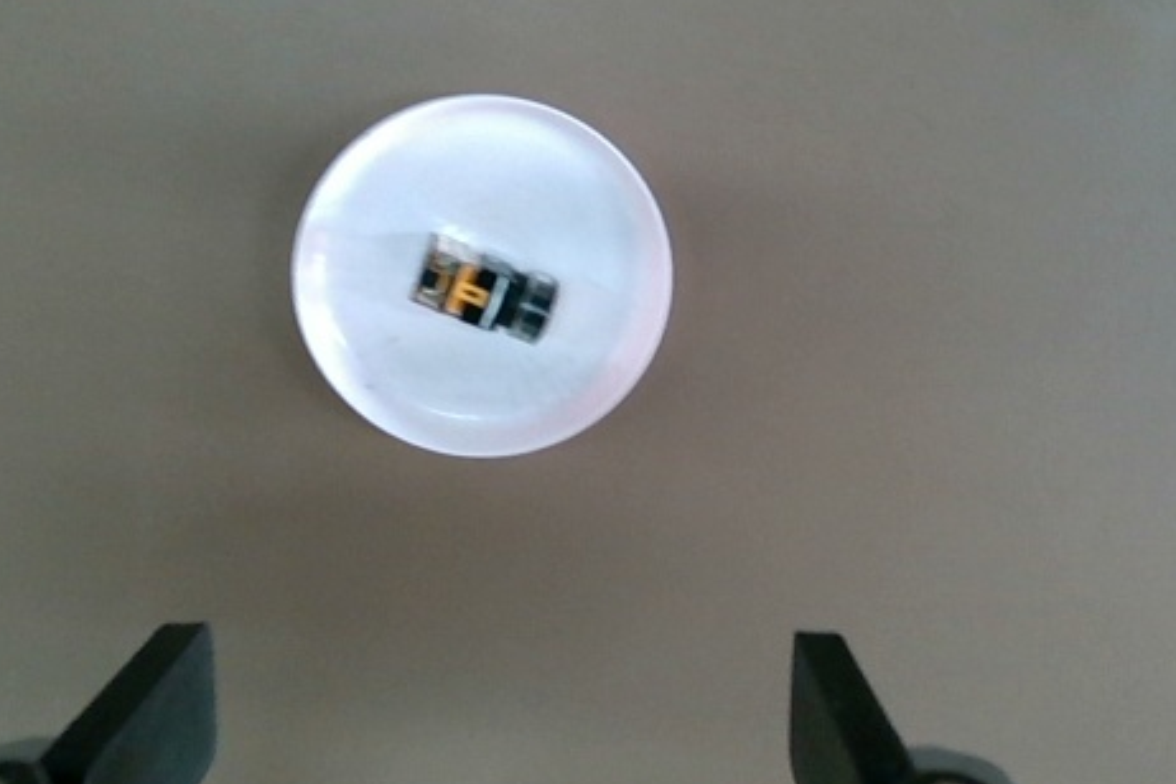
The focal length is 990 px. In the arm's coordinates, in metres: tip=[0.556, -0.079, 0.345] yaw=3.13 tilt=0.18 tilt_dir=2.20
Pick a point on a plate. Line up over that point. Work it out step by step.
Plate: at (482, 253)
Going straight down, the gripper lands at: (473, 242)
Offset right in the image ≈ 0.004 m
Offset up in the image ≈ -0.006 m
Image right, in the arm's axes = (cos(yaw), sin(yaw)) = (cos(3.13), sin(3.13)) = (-1.000, 0.012)
Image up, in the arm's axes = (-sin(yaw), cos(yaw)) = (-0.012, -1.000)
Move = offset right × image right + offset up × image up = 0.004 × (-1.000, 0.012) + (-0.006) × (-0.012, -1.000) = (-0.004, 0.006) m
Target = tip + move = (0.556, -0.079) + (-0.004, 0.006) = (0.552, -0.073) m
Length of the move = √((-0.004)² + 0.006²) = 0.007 m
Already lined up (within 0.02 m)? 0.007 < 0.02, so yes
